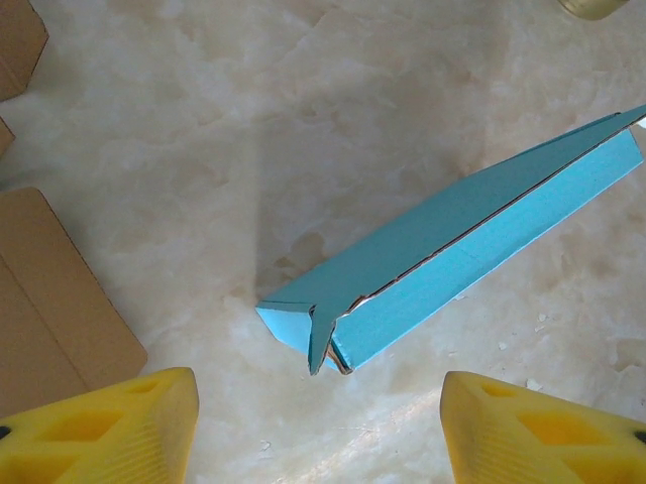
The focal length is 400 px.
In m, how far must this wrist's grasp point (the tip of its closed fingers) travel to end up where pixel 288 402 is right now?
0.187

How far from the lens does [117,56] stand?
0.268m

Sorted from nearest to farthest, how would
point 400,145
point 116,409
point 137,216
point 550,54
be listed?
1. point 116,409
2. point 137,216
3. point 400,145
4. point 550,54

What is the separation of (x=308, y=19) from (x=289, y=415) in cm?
29.7

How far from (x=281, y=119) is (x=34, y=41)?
157 mm

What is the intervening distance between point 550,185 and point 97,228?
25.7 centimetres

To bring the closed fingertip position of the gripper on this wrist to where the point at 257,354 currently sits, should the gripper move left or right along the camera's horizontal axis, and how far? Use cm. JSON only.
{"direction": "left", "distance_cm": 4.0}

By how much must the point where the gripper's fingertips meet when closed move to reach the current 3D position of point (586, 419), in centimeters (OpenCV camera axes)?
(4.6, -0.4, -2.6)

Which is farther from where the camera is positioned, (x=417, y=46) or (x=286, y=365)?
(x=417, y=46)

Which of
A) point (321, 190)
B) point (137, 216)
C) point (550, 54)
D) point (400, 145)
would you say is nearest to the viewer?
point (137, 216)

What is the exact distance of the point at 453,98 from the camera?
13.40 inches

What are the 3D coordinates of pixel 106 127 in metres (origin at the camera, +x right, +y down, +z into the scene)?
(-0.138, -0.078, 0.259)

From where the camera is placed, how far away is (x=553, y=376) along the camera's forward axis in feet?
1.067

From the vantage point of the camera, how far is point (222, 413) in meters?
0.253

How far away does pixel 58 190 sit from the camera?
0.806 feet

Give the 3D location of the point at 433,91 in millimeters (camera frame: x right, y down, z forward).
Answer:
(100, -131, 336)

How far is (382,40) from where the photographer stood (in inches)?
12.94

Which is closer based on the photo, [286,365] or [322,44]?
[286,365]

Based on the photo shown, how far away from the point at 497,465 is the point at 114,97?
0.291 m

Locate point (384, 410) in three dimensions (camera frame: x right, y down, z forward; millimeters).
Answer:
(48, 118, 282)

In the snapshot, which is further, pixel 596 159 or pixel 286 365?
pixel 286 365

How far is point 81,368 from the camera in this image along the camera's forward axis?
0.230 meters

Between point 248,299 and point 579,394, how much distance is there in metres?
0.288

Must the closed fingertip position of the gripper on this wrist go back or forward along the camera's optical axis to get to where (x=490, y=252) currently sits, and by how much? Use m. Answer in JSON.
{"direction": "forward", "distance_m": 0.075}

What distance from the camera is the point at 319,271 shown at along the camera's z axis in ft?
0.825

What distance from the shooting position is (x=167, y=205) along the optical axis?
26.3 cm

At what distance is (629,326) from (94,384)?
1.419 feet
